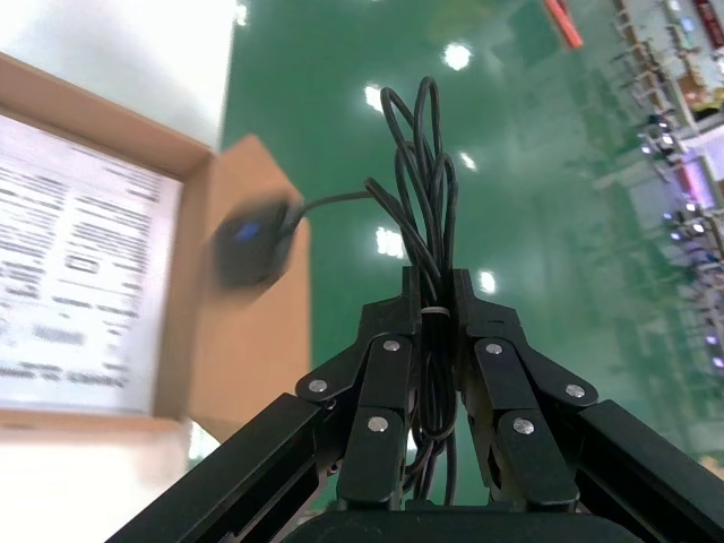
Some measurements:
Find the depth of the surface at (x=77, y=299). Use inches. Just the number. 14.9
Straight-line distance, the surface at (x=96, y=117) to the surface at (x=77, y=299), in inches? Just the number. 5.7
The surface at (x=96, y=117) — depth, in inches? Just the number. 16.1
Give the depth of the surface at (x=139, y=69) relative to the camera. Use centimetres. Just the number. 48.7
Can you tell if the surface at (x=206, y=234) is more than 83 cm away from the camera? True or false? false
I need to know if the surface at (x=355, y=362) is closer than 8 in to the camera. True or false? true
